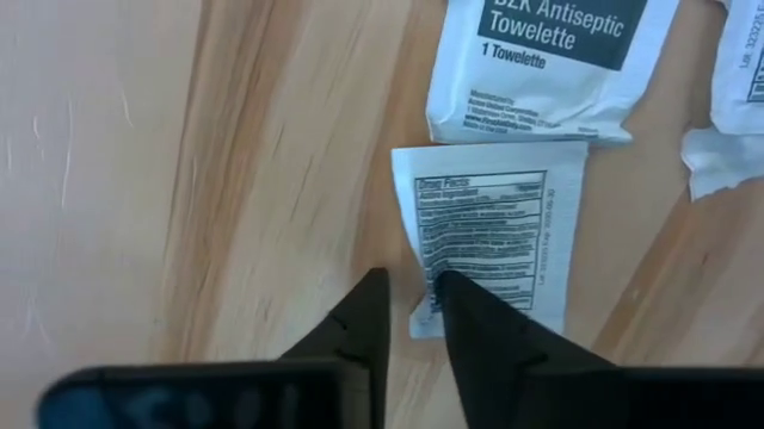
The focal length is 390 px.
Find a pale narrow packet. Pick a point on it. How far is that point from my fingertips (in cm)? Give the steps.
Where the fingertips would meet: pixel (421, 285), depth ≈ 11.0 cm
Pale narrow packet: pixel (490, 196), depth ≈ 9.3 cm
Ahead = object depth − fingertip depth = 9.3 − 11.0 = -1.7 cm
Right of the fingertips ≈ 1.5 cm
Down from the fingertips ≈ -2.4 cm
Distance = √(ahead² + right² + down²) = √((-1.7)² + 1.5² + (-2.4)²) = 3.3 cm
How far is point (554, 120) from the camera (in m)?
0.086
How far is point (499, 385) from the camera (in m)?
0.066
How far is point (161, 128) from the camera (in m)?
0.085
